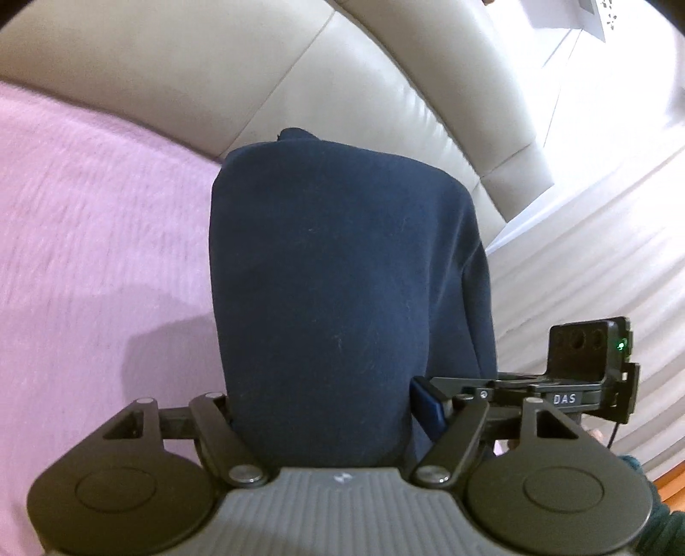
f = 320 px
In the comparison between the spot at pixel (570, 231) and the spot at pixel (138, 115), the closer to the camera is the spot at pixel (138, 115).
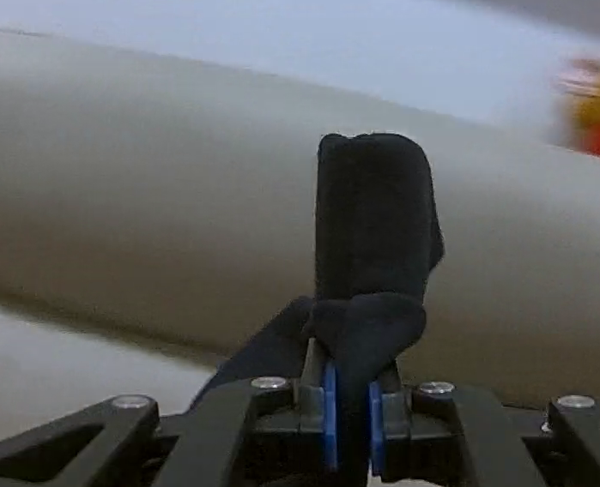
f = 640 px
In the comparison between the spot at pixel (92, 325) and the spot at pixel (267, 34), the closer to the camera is the spot at pixel (92, 325).
